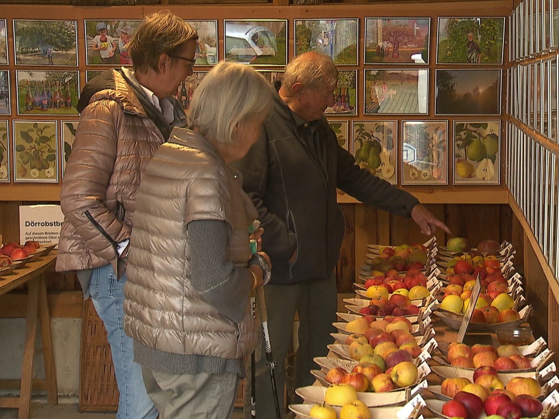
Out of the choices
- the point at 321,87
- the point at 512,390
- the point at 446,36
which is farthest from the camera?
the point at 446,36

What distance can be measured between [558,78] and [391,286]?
66.9 inches

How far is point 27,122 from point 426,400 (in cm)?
369

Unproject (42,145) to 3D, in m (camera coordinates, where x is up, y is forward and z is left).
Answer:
(0.40, 5.38, 1.47)

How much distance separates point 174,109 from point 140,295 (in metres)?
1.19

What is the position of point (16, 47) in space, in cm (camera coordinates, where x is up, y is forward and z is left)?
(98, 528, 160)

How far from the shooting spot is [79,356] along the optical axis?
5534 mm

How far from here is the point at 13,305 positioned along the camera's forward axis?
5.51 m

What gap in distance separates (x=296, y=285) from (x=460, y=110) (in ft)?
5.78

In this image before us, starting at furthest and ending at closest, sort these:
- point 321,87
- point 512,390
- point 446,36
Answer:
1. point 446,36
2. point 321,87
3. point 512,390

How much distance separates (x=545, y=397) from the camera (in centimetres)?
236

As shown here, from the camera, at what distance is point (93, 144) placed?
10.5 ft

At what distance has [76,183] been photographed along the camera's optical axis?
3168mm

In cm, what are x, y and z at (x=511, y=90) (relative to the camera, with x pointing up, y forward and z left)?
(63, 456, -122)

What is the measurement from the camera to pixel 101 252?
321 cm

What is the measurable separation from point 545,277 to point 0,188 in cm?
333

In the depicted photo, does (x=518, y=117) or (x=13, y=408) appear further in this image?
(x=13, y=408)

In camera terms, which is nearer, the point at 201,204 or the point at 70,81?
the point at 201,204

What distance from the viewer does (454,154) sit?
201 inches

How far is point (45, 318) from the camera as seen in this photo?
5386 millimetres

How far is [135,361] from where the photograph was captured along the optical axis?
2.78m

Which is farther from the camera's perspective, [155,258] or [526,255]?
[526,255]

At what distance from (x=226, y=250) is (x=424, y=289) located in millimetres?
1412
